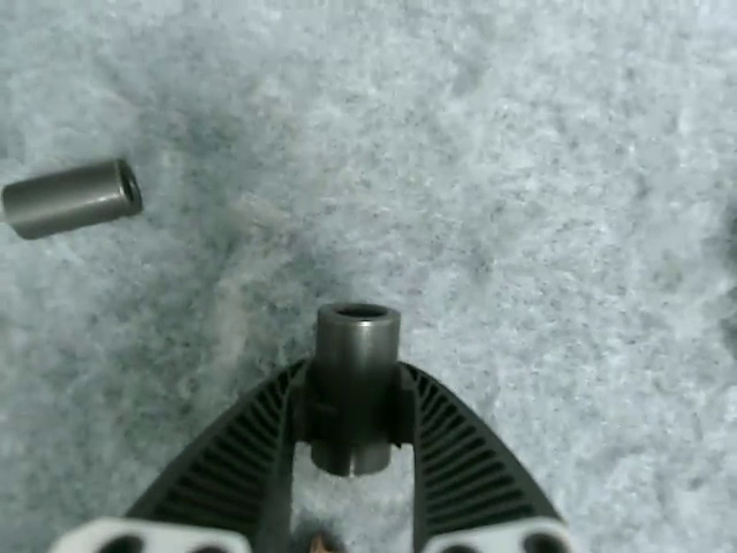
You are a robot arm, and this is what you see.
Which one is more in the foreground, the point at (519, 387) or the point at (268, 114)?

The point at (519, 387)

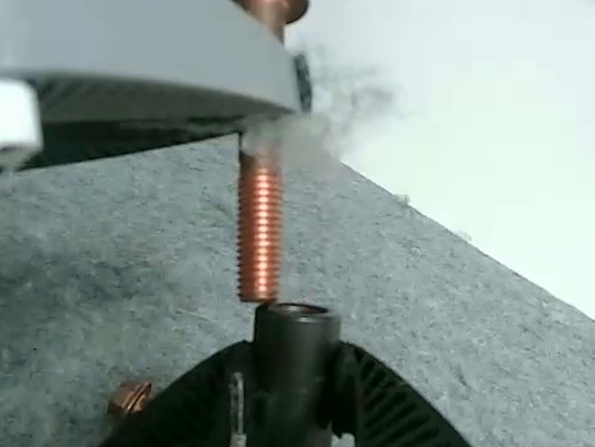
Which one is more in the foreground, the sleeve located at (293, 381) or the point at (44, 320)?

The sleeve located at (293, 381)

